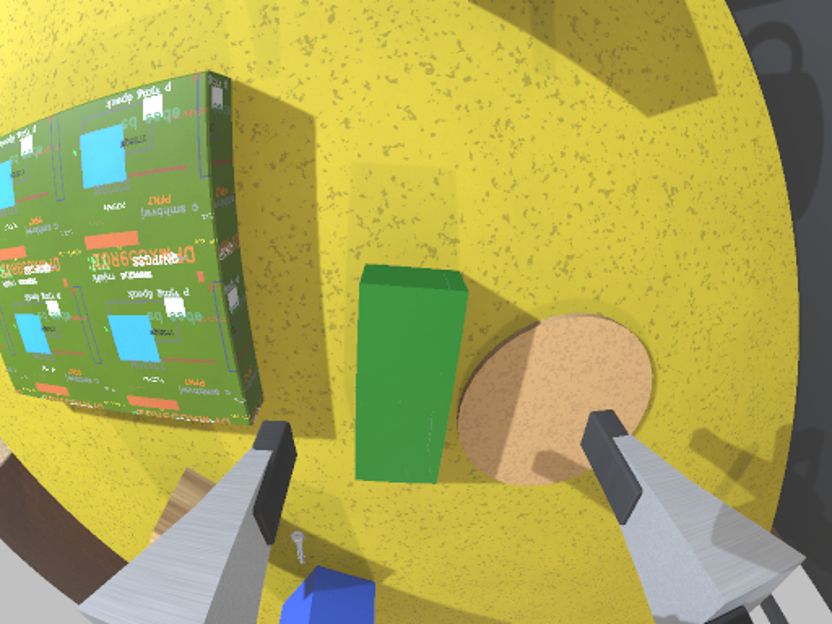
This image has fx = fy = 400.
[request] What depth does the camera see the box at pixel (x=129, y=255) at?
Options: 429 millimetres | 62 millimetres | 225 millimetres | 118 millimetres
[reply] 118 millimetres
[request] How do I reposition the tool tip sideways and up or down so it's aimed at the bolt at pixel (x=298, y=538)?
Options: left: 74 millimetres, up: 130 millimetres | left: 74 millimetres, down: 130 millimetres | right: 74 millimetres, down: 130 millimetres | right: 74 millimetres, up: 130 millimetres
[reply] left: 74 millimetres, down: 130 millimetres
[request] I'm aiming for the coaster at pixel (x=550, y=397): left or right from here?
Options: right | left
[reply] right
[request] Which way should the end effector shift to line up with point (x=82, y=223), left or right?
Options: left | right
[reply] left
